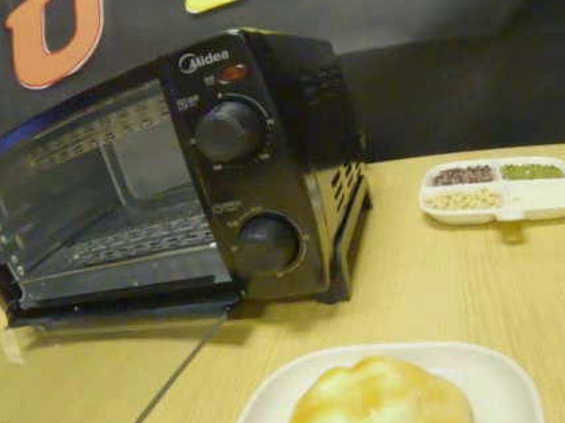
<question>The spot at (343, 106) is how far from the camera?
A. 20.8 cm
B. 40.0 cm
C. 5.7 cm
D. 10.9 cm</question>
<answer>B</answer>
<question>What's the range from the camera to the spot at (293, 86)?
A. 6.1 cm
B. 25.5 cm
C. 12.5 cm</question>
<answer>B</answer>
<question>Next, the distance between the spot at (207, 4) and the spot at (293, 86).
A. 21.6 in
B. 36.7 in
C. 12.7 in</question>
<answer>A</answer>
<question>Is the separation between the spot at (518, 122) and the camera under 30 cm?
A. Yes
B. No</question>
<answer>B</answer>
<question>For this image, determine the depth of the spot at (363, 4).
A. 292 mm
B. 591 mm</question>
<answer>B</answer>
